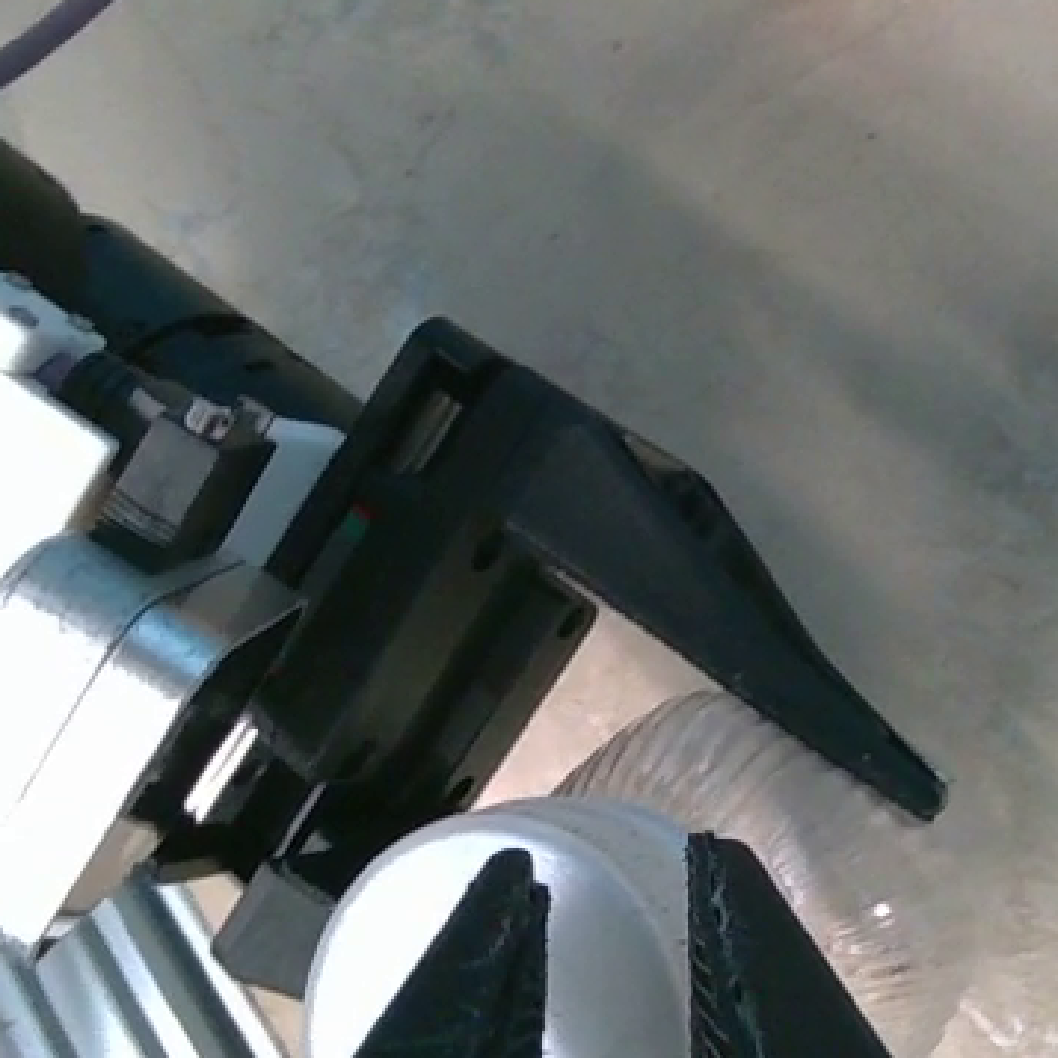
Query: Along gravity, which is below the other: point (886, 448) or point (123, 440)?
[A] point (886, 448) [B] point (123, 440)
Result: A
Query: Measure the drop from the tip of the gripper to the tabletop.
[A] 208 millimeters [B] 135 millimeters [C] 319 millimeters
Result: A
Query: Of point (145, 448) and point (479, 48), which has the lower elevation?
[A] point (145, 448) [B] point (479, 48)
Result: B
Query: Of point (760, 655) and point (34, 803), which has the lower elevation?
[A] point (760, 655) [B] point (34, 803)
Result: A
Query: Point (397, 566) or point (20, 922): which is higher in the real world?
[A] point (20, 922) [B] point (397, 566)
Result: A
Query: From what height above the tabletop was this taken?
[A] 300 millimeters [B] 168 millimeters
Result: A
